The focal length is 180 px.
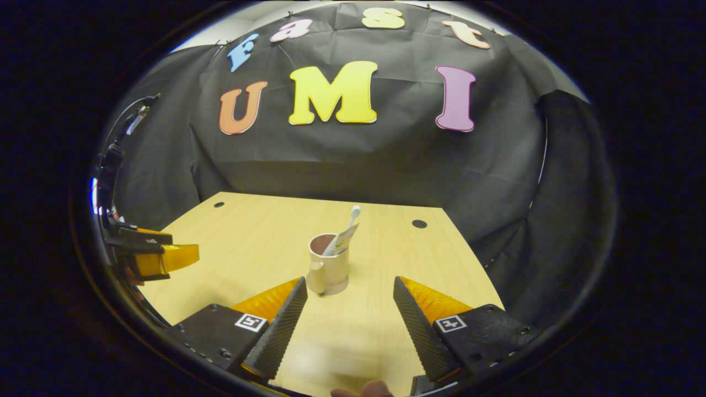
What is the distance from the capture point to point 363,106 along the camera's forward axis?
551 millimetres

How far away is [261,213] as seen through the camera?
0.591 metres

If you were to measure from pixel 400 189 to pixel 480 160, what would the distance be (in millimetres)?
357

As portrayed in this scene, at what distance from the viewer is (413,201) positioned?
68.7cm

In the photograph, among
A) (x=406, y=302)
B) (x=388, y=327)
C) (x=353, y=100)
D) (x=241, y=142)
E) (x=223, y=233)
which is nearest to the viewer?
(x=406, y=302)

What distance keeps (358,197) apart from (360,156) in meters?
0.189

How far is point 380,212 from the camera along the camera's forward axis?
641 millimetres

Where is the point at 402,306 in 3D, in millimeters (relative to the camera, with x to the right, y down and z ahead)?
(36, 88, 109)

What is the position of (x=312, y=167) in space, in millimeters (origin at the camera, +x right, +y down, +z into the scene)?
(-165, -159, 673)

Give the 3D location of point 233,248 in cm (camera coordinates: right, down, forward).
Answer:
(-34.4, 14.7, 40.2)

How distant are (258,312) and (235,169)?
848mm

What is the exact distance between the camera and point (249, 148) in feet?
2.137

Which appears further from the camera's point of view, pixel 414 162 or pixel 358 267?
pixel 414 162

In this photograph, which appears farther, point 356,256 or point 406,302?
point 356,256

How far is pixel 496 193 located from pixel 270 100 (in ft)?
3.385

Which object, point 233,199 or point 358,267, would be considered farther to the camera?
point 233,199

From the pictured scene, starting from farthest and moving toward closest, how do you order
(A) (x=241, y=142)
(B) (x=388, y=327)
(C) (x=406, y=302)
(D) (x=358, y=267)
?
(A) (x=241, y=142) > (D) (x=358, y=267) > (B) (x=388, y=327) > (C) (x=406, y=302)

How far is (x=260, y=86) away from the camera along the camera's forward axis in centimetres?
52.5

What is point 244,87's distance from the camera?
20.90 inches

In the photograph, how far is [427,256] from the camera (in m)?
0.420

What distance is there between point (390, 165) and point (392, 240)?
1.032 ft

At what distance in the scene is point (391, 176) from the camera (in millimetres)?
653

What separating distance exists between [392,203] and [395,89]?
512mm
